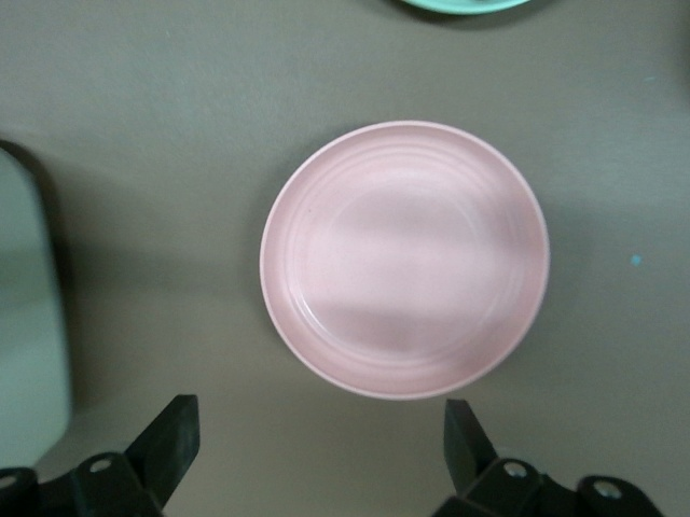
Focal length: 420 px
How far away from the viewer does the surface at (x=391, y=203) sit, in millimeters? Answer: About 299 millimetres.
What distance is there between the pale pink plate near (x=404, y=259) and the surface at (x=440, y=169), in millimeters? Answer: About 69 millimetres.
When you look at this picture and think about how far things are from the camera, which would you say is nearer, the surface at (x=146, y=499) or the pale pink plate near (x=404, y=259)? Answer: The surface at (x=146, y=499).
So how far is the surface at (x=153, y=75) from the surface at (x=488, y=414), in millimeters? Answer: About 358 millimetres.
What's the depth of the surface at (x=555, y=394) in this frame, in millimeters? Answer: About 337 millimetres.
Between the surface at (x=555, y=394) and the surface at (x=391, y=203), what's the distance, in millimeters? Answer: About 207 millimetres.
Give me the depth of the surface at (x=440, y=169). Answer in millimeters. Answer: About 290 millimetres.
Need to know the nearer one: the surface at (x=488, y=414) or the surface at (x=153, y=75). Answer: The surface at (x=153, y=75).
